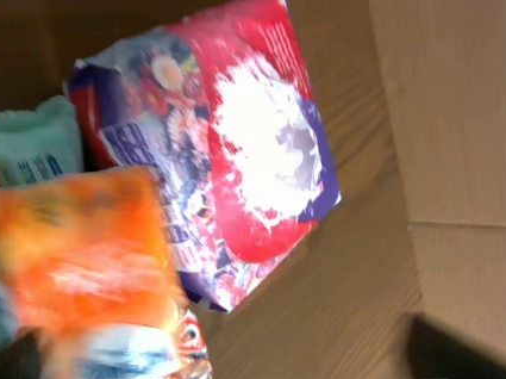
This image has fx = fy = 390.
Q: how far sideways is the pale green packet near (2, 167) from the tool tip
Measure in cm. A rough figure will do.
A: Left by 7cm.
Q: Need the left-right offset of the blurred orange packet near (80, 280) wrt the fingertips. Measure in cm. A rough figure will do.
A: Left by 4cm.
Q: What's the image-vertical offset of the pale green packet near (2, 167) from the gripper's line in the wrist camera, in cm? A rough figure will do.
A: Up by 3cm.
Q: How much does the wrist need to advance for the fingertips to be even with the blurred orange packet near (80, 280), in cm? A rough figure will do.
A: 3cm.
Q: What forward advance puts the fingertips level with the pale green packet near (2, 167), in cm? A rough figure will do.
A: 6cm.
